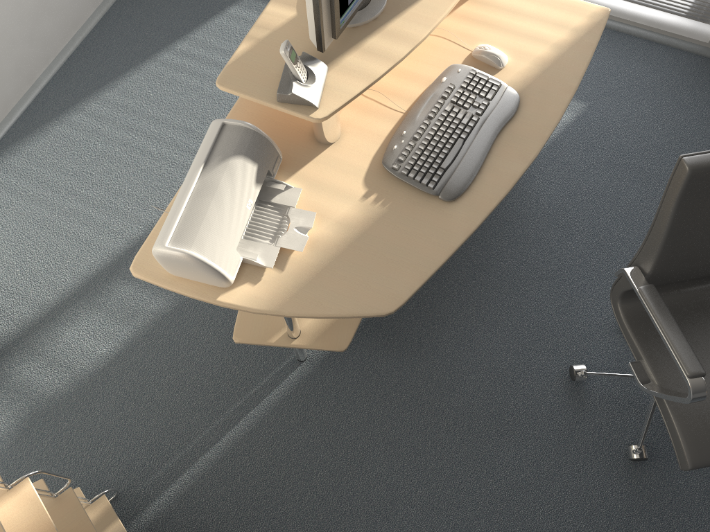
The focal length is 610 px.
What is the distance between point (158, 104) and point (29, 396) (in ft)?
4.54

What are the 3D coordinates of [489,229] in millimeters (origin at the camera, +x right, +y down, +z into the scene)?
(554, -150, 2528)

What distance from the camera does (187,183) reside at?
5.27 ft

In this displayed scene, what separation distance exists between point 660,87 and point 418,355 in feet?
5.65

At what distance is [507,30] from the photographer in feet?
6.59

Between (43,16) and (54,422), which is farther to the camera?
(43,16)

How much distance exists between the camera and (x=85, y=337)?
7.73 feet

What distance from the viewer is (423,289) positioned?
7.93 feet

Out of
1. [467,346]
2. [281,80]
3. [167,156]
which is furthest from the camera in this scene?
[167,156]

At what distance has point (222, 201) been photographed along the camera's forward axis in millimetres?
1580

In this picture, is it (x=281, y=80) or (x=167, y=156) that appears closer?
(x=281, y=80)

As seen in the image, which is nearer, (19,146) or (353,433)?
(353,433)

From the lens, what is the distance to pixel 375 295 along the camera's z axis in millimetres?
1621

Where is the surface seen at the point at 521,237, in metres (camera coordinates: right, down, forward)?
(0.68, -0.11, 2.51)

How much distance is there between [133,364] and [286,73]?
1.27 meters

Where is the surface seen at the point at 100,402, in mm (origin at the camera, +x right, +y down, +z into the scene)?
(-929, 501, 2249)

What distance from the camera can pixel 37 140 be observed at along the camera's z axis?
2754 mm

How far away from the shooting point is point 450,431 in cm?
218

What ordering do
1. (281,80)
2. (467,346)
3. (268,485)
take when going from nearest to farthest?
(281,80), (268,485), (467,346)

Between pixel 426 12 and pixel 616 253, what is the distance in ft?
4.15

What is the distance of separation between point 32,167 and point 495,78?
6.60 feet

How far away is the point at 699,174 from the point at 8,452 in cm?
233

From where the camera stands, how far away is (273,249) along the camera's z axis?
1.67 m
